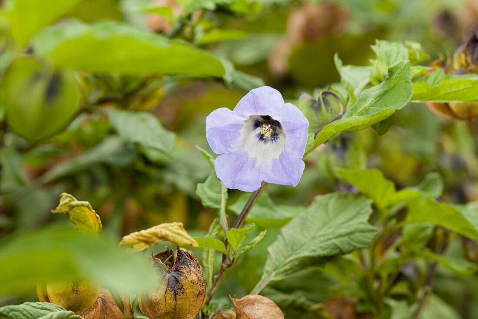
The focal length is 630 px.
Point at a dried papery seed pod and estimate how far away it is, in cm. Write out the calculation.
Position in the image: (174, 288)
Edges: (162, 318), (187, 251)
Span in the image = √((187 - 162)² + (318 - 251)²) = 72 px
True span ≈ 2.5 cm
Distance = focal length · true span / span in the image = 630 · 2.5 / 72 = 21.9 cm
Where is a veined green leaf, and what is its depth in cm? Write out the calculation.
Position in the image: (122, 51)
Edges: (33, 39), (222, 65)
Span in the image = √((222 - 33)² + (65 - 39)²) = 191 px
True span ≈ 6.2 cm
Distance = focal length · true span / span in the image = 630 · 6.2 / 191 = 20.5 cm
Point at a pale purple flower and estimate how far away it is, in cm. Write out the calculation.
Position in the image: (258, 141)
Edges: (215, 162), (304, 117)
Span in the image = √((304 - 215)² + (162 - 117)²) = 100 px
True span ≈ 3.8 cm
Distance = focal length · true span / span in the image = 630 · 3.8 / 100 = 23.9 cm
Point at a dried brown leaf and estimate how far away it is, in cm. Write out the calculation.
Position in the image: (157, 237)
Edges: (119, 243), (193, 238)
Span in the image = √((193 - 119)² + (243 - 238)²) = 74 px
True span ≈ 2.5 cm
Distance = focal length · true span / span in the image = 630 · 2.5 / 74 = 21.3 cm
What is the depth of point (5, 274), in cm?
17.1
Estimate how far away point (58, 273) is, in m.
0.168
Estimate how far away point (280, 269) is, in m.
0.269
